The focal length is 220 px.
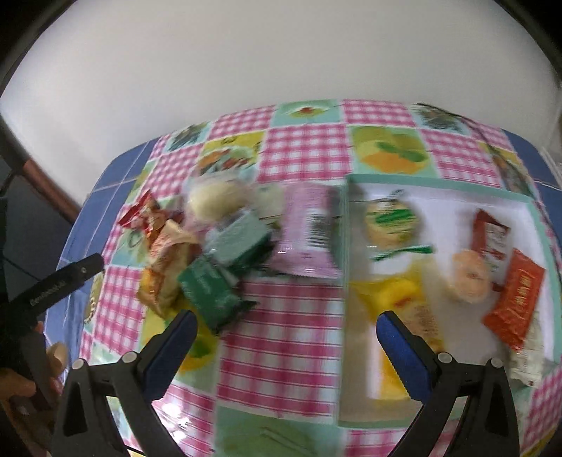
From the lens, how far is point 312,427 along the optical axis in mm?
135

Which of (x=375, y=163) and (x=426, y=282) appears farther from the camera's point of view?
(x=375, y=163)

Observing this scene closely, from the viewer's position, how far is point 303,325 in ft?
0.59

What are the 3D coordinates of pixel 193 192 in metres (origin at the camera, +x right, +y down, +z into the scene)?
(-0.100, -0.060, 0.215)

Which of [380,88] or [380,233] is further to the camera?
[380,88]

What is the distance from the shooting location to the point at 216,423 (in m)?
0.14

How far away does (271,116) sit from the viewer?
12.86 inches

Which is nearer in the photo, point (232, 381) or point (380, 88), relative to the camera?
point (232, 381)

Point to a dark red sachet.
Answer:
[490,231]

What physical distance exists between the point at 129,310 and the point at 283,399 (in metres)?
0.22

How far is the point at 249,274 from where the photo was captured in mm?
212

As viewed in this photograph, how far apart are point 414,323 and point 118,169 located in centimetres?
67.1

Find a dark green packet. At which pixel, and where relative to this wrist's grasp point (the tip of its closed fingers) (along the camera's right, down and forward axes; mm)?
[208,291], offset (-69, 3, 54)

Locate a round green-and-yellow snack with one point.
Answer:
(390, 218)

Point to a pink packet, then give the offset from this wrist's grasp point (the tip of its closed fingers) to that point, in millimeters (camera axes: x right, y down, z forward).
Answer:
[307, 229], offset (18, -52, 51)

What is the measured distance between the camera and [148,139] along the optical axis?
452 millimetres

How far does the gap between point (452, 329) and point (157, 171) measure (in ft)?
1.62

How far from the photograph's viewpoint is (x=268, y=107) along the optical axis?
0.35m

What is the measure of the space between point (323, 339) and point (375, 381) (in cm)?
6.0

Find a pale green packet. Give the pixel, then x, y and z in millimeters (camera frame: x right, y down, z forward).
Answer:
(239, 239), at (-44, -7, 202)

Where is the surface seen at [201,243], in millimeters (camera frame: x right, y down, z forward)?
(-87, -5, 215)

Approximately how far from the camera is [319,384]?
15.3cm

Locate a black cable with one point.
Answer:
(467,123)
